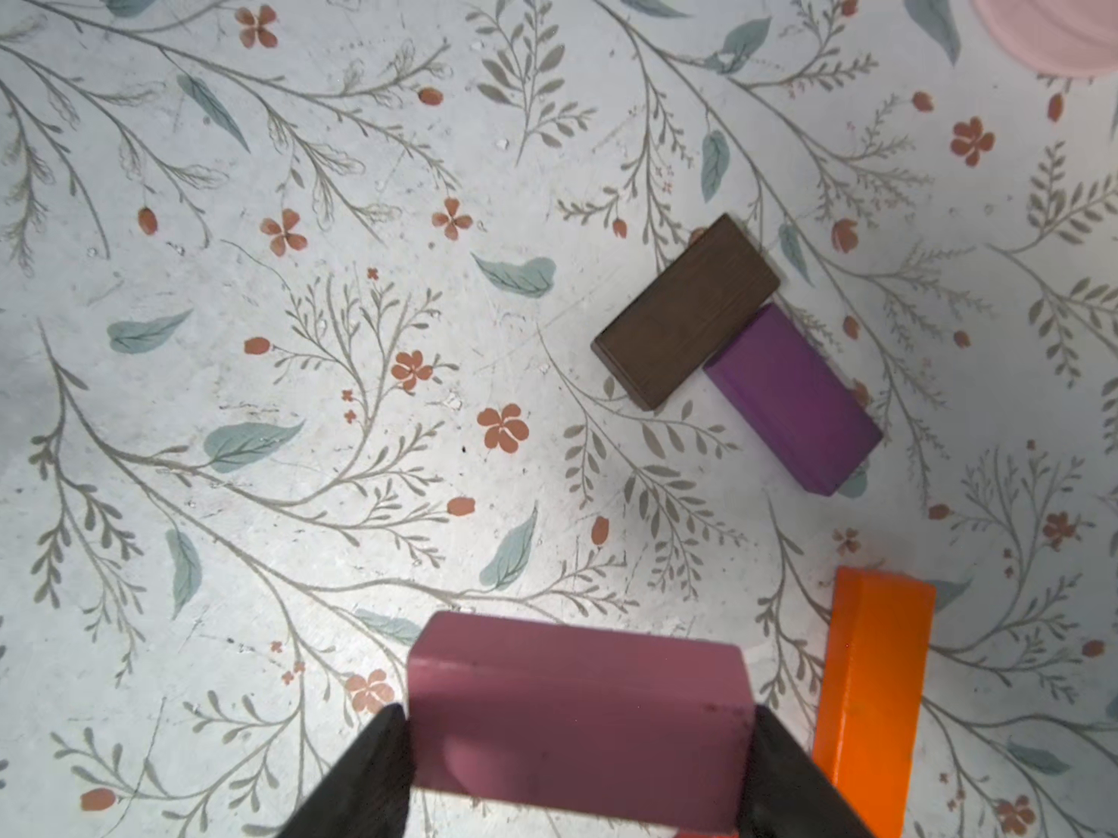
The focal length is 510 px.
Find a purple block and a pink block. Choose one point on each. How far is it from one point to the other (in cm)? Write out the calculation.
Purple block: at (776, 380), depth ~ 17.1 cm
Pink block: at (559, 716), depth ~ 8.8 cm
Gap in the image plane ~ 9.5 cm
Depth gap = 17.1 - 8.8 = 8.3 cm
Total distance = sqrt(gap in the image plane**2 + depth gap**2) = sqrt(9.5**2 + 8.3**2) = 12.6 cm
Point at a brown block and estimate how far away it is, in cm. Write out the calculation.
Location: (695, 307)
Edges: (618, 380), (754, 250)
Apparent size = sqrt((754 - 618)**2 + (380 - 250)**2) = 188 px
Real size ~ 6.1 cm
Distance from the camera = focal length * real size / apparent size = 510 * 6.1 / 188 = 16.5 cm
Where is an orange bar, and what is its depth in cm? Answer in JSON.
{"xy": [882, 619], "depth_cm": 17.8}
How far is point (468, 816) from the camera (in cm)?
17.9
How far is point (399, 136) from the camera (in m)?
0.17
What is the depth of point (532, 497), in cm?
17.8
